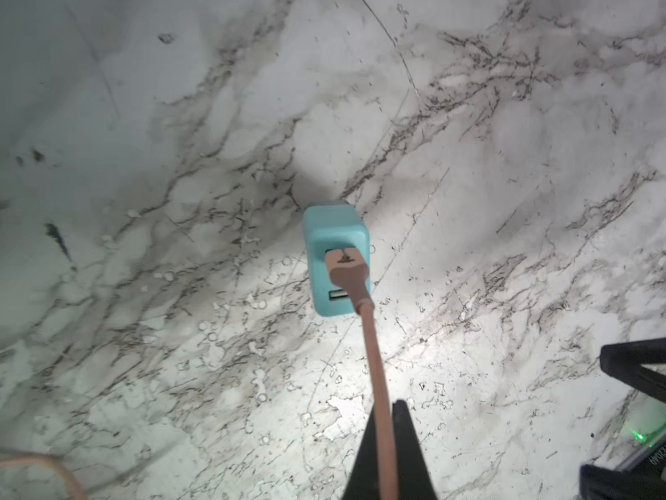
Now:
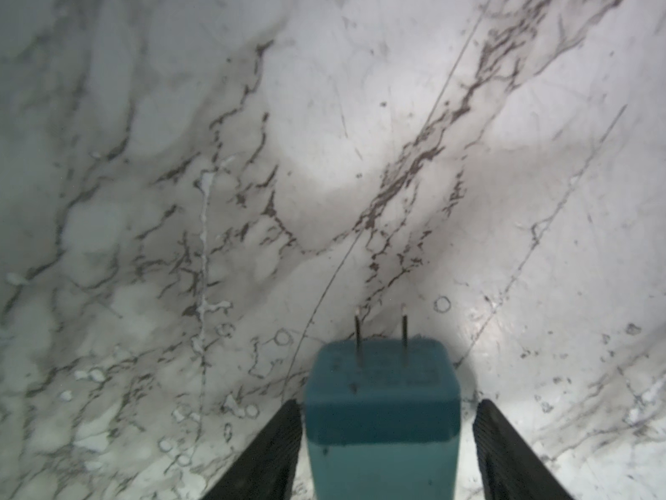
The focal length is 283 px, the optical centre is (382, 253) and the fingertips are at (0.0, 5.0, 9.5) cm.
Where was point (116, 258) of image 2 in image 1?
[199, 207]
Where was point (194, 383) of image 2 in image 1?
[230, 285]
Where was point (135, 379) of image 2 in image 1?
[192, 280]
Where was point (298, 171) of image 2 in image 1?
[306, 176]
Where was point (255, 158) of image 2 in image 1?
[285, 167]
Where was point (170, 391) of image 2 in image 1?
[214, 289]
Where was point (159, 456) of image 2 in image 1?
[197, 333]
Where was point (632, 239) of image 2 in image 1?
[455, 225]
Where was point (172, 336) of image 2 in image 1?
[222, 255]
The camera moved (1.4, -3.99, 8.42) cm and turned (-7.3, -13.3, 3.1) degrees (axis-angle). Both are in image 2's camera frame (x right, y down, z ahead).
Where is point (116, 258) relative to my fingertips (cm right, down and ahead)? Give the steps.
In image 1: (199, 207)
Lens distortion: small
With the camera's turn undone = (199, 207) rotated by (7.3, 13.3, -3.1) degrees = (275, 184)
Shift in x = 275 - 116 = 159 px
Pixels from centre = 275 - 382 = -107 px
Depth = (focal length * move right - pixels from centre * move ahead) / shift = (283 * 1.4 - (-107) * 8.42) / 159 = (396.2 - (-900.94)) / 159 = 1297.14 / 159 = 8.2 cm
Right of the camera = (x - centre x) * depth / focal length = (116 - 382) * 8.2 / 283 = -7.7 cm
Down from the camera = (y - centre y) * depth / focal length = (258 - 253) * 8.2 / 283 = 0.1 cm
From the fingertips = (right, down, depth) - fingertips = (-7.7, 0.1, 8.2) - (0.0, 5.0, 9.5) = (-7.7, -4.9, -1.3) cm
If I closed now, would that point be between the fingertips? no
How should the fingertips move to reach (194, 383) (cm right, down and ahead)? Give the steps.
In image 1: (230, 285)
Lens distortion: small
With the camera's turn undone = (230, 285) rotated by (7.3, 13.3, -3.1) degrees = (308, 253)
Shift in y = 253 - 383 = -130 px
Pixels from centre = 253 - 253 = 0 px
Depth = (focal length * move down - pixels from centre * move ahead) / shift = (283 * (-3.99) - 0 * 8.42) / (-130) = (-1129.17 - 0) / (-130) = -1129.17 / (-130) = 8.7 cm
Right of the camera: about -5.8 cm
Down from the camera: about 3.7 cm
From the fingertips = (right, down, depth) - fingertips = (-5.8, 3.7, 8.7) - (0.0, 5.0, 9.5) = (-5.8, -1.3, -0.8) cm
If I closed now, would that point be between the fingertips? no
